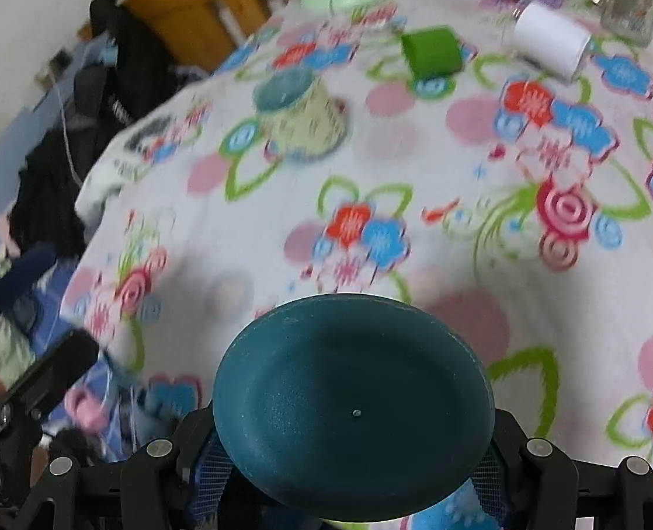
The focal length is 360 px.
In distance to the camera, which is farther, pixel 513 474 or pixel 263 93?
pixel 263 93

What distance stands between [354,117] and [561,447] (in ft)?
1.06

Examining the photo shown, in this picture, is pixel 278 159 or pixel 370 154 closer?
pixel 370 154

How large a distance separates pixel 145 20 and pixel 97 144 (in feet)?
1.28

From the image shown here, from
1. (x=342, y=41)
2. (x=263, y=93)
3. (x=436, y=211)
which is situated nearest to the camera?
(x=436, y=211)

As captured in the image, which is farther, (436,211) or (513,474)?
(436,211)

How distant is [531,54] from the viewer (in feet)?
0.89

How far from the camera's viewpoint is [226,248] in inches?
12.04

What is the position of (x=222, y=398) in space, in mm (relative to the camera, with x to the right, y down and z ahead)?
(-23, 29, 73)

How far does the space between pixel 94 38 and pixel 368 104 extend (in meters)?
1.11

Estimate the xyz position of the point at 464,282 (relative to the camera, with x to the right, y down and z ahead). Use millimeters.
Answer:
(91, 11, 226)

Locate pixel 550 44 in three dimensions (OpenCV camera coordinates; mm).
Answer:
(206, -213, 243)

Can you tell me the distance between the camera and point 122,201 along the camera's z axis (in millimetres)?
403

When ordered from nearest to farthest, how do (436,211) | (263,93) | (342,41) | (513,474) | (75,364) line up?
(513,474), (75,364), (436,211), (263,93), (342,41)

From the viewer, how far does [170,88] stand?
3.028 ft

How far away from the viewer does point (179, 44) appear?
0.84 metres

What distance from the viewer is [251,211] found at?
1.034ft

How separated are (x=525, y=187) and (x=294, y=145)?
0.626 feet

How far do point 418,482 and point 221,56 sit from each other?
1067mm

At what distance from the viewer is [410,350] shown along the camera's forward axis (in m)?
0.07

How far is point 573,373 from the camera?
0.579ft

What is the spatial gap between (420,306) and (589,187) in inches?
6.63

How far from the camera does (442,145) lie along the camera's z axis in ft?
0.92
